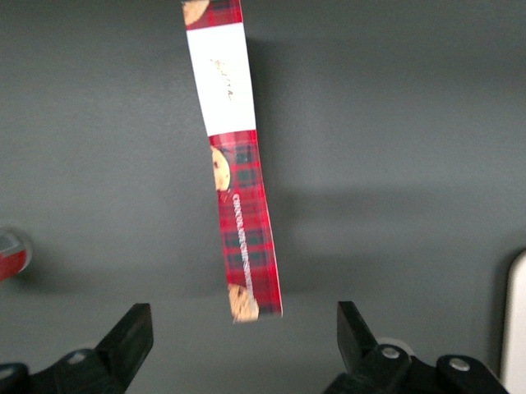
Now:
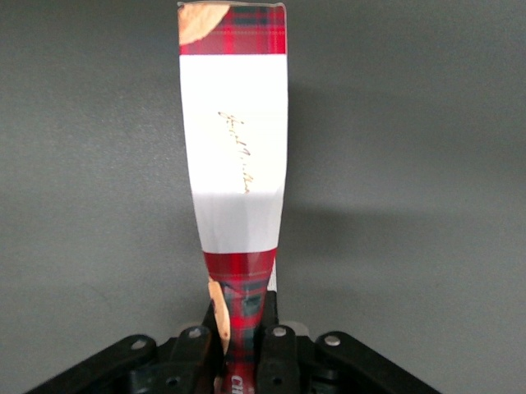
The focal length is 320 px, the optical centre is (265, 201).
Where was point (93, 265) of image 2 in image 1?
[158, 172]
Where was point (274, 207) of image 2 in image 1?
[248, 104]
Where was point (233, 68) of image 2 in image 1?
[222, 35]
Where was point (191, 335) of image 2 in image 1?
on the gripper
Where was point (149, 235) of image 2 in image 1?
[189, 149]
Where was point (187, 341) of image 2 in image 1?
on the gripper
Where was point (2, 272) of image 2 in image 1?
[107, 181]
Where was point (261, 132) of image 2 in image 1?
[240, 66]
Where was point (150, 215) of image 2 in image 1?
[189, 136]
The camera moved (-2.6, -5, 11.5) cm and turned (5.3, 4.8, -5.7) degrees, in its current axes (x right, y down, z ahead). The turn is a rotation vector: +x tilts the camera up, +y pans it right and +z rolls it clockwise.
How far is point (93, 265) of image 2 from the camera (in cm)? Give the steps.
In image 1: (158, 172)
Lens distortion: small
Corrected for the turn = (158, 172) rotated by (-5.3, -4.8, 5.7) degrees = (130, 189)
Parallax in y = 189 - 265 = -76 px
Pixels from centre = 189 - 201 = -12 px
Depth = (focal length * move down - pixels from centre * move ahead) / parallax = (320 * (-5) - (-12) * 11.5) / (-76) = (-1600 - (-138)) / (-76) = -1462 / (-76) = 19.2 cm
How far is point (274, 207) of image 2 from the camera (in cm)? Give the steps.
In image 1: (248, 104)
Lens distortion: small
Corrected for the turn = (248, 104) rotated by (-5.3, -4.8, 5.7) degrees = (230, 132)
Parallax in y = 132 - 207 = -75 px
Pixels from centre = 132 - 201 = -69 px
Depth = (focal length * move down - pixels from centre * move ahead) / parallax = (320 * (-5) - (-69) * 11.5) / (-75) = (-1600 - (-793.5)) / (-75) = -806.5 / (-75) = 10.8 cm
